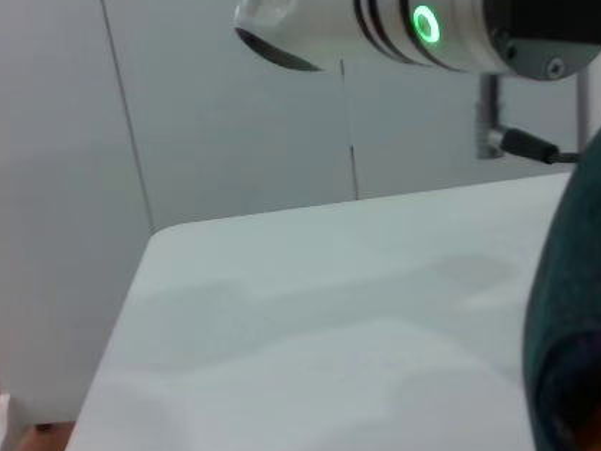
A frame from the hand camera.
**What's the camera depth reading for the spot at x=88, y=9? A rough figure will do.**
approximately 135 cm

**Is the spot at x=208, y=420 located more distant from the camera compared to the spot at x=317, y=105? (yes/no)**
no

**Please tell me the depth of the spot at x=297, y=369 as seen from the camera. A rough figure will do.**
approximately 49 cm

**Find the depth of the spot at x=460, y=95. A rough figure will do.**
approximately 135 cm

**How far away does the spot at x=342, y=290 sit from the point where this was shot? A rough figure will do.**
approximately 59 cm

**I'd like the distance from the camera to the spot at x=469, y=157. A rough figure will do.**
approximately 139 cm

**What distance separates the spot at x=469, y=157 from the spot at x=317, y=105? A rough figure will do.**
approximately 25 cm

